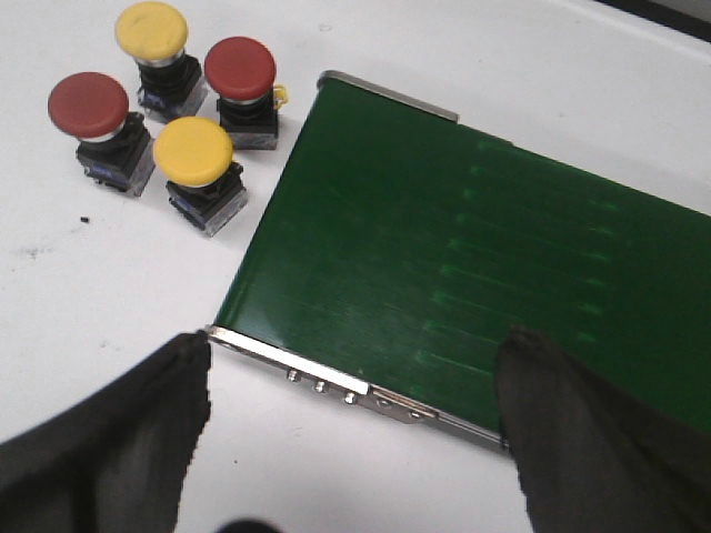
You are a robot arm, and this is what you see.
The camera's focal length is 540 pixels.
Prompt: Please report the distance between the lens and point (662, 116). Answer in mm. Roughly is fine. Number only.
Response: 402

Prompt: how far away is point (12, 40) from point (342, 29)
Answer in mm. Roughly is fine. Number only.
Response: 226

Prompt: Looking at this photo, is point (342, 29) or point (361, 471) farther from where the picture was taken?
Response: point (342, 29)

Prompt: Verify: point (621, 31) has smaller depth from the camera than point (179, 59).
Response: No

